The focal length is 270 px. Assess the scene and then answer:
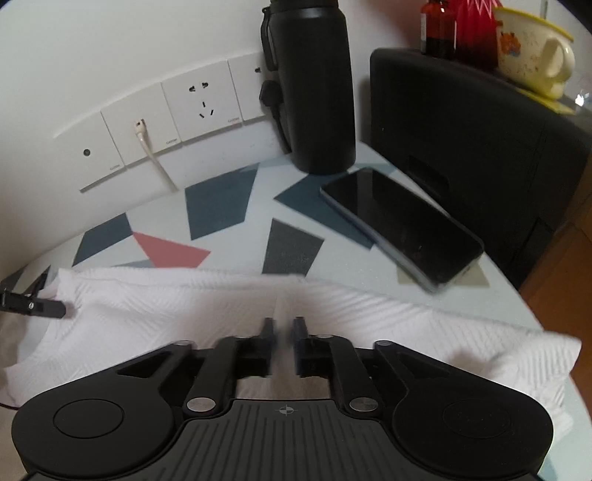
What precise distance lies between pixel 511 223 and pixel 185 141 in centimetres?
38.4

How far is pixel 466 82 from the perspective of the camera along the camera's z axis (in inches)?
6.89

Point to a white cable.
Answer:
(148, 148)

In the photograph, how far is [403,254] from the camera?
21.4cm

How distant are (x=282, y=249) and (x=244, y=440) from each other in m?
0.214

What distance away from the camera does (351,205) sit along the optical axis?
0.266 m

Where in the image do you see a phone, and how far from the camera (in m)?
[400,226], 0.235 m

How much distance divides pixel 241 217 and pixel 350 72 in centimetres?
20.3

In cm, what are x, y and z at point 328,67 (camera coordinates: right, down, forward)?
(4.7, -19.1, 23.8)

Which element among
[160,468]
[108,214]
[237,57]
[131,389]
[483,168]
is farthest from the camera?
[108,214]

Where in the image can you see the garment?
[167,307]

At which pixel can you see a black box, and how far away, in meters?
(474, 141), 0.198 meters

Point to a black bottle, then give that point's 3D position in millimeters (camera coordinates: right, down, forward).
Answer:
[315,93], at (35, -171, 261)

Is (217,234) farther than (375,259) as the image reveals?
Yes

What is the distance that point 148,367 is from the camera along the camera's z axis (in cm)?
7.2

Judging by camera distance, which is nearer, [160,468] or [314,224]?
[160,468]

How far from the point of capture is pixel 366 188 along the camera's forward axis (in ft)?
0.917

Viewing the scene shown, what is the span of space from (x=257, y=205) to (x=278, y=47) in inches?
7.07

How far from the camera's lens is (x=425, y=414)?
4.9 cm

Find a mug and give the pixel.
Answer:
[533, 52]

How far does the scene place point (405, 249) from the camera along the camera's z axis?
0.216 meters

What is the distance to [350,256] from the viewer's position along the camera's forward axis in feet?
0.775

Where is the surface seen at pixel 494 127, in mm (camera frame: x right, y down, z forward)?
(182, -108, 169)
